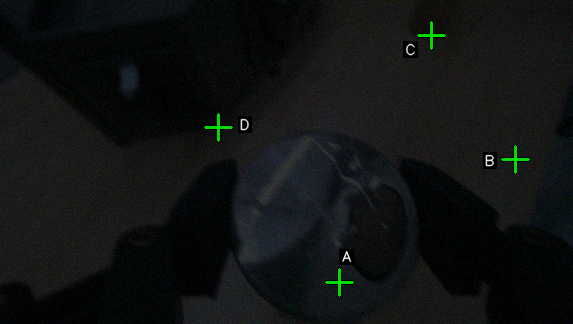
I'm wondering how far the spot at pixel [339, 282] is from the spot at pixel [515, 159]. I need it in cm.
Roughly 42.9 cm.

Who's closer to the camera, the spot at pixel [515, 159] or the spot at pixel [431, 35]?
The spot at pixel [515, 159].

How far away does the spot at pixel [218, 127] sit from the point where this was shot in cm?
Roughly 42.5 cm.

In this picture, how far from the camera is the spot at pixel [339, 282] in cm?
Roughly 7.2 cm.

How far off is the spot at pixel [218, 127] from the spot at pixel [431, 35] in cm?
Roughly 39.3 cm.

